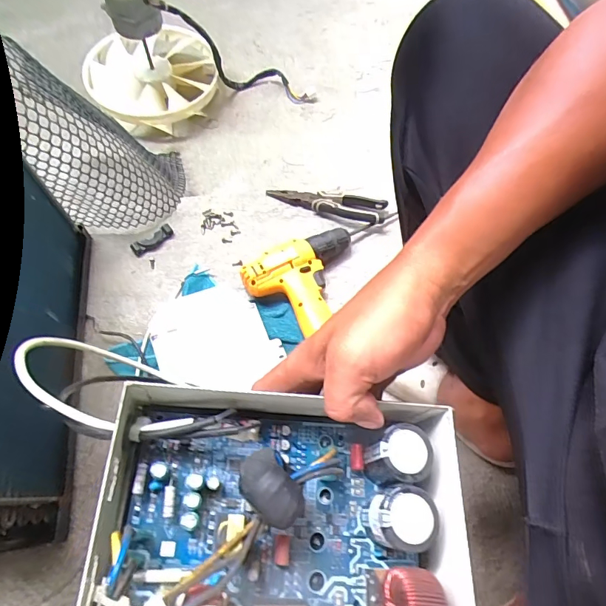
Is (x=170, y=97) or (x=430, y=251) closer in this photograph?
(x=430, y=251)

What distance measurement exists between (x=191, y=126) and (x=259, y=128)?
0.15 meters

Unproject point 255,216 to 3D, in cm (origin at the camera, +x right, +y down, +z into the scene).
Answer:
(-8.1, -14.8, 73.6)

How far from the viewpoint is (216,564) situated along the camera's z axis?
225 mm

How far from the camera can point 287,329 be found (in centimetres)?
64.7

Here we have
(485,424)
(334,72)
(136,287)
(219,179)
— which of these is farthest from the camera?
(334,72)

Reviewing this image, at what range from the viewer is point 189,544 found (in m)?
0.26

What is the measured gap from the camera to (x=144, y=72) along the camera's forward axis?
0.95m

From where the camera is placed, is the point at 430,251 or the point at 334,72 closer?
the point at 430,251

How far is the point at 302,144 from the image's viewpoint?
36.56 inches

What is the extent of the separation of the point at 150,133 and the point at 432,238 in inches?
33.56

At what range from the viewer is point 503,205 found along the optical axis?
26.5 cm

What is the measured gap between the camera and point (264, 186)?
875 mm

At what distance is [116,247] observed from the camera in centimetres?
72.3

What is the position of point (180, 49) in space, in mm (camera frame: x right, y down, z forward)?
(-296, -614, 1048)

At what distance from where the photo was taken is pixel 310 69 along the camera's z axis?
1003 millimetres

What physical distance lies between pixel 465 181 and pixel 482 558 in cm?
49.6

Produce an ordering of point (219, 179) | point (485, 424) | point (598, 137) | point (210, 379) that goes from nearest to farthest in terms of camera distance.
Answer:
1. point (598, 137)
2. point (485, 424)
3. point (210, 379)
4. point (219, 179)

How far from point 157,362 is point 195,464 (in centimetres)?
35.9

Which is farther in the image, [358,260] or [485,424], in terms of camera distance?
[358,260]

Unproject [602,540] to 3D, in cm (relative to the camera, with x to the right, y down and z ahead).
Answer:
(15.9, 12.6, 22.9)

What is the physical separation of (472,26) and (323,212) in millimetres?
398

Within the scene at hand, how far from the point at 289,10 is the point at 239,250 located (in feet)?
2.53
